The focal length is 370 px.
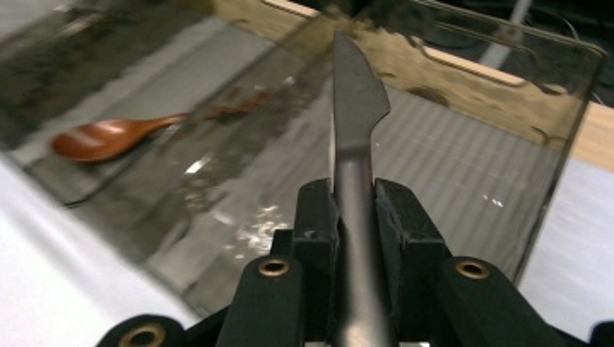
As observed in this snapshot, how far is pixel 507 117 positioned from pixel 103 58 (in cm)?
35.0

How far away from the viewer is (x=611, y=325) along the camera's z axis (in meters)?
0.056

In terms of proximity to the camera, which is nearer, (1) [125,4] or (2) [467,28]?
(2) [467,28]

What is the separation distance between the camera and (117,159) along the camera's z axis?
298mm

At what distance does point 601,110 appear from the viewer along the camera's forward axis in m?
0.283

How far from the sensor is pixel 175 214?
9.62 inches

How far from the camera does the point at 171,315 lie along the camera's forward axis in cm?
21.9

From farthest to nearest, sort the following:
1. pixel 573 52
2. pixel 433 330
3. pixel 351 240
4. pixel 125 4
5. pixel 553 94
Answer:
1. pixel 125 4
2. pixel 553 94
3. pixel 573 52
4. pixel 351 240
5. pixel 433 330

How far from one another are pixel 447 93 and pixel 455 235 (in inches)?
4.98

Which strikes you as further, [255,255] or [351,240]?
[255,255]

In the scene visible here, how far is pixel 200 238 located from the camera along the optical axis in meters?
0.252

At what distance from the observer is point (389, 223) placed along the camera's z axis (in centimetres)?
8.8

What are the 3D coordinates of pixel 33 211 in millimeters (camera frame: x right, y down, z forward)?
(-203, 28, 277)

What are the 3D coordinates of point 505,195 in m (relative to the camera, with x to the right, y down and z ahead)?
(0.136, 0.015, 0.251)

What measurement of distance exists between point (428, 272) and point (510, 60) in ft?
0.812

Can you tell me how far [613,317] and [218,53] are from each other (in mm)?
371

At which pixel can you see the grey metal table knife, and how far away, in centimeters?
(354, 147), 13.3 centimeters

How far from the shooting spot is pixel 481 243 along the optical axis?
0.232 meters
